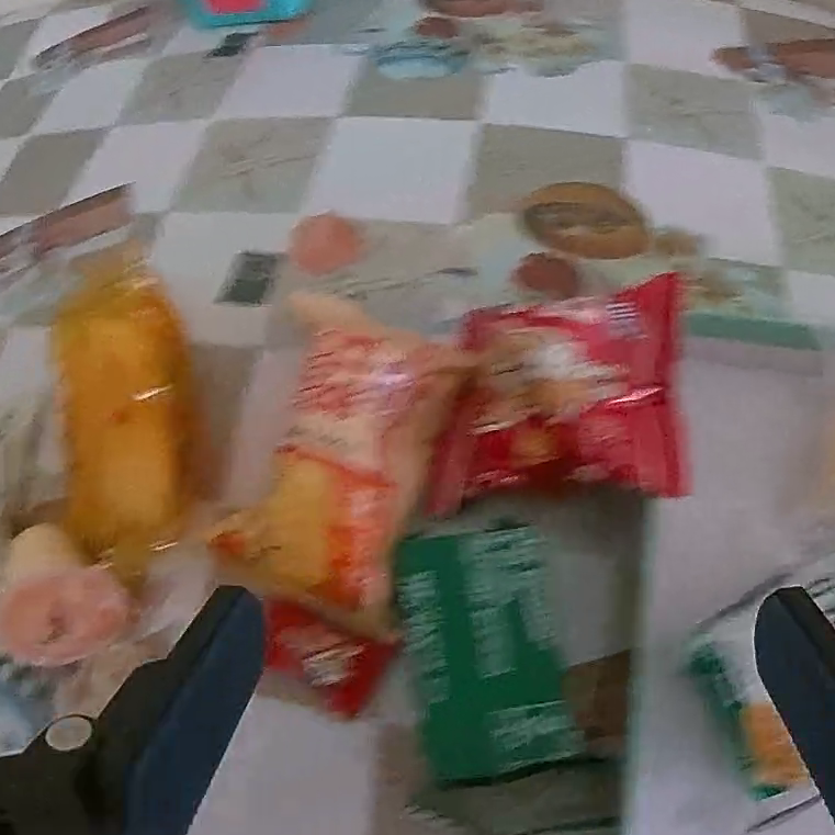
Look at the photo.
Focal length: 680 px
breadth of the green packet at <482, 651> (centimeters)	4
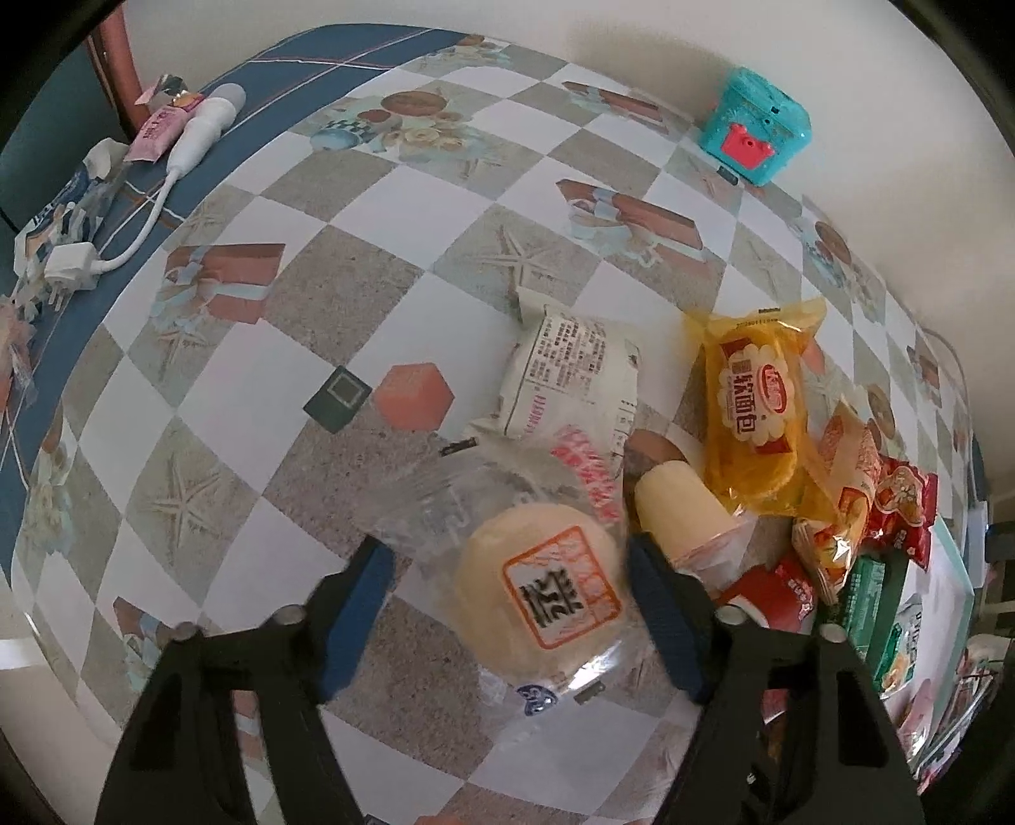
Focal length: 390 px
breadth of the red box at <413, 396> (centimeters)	3
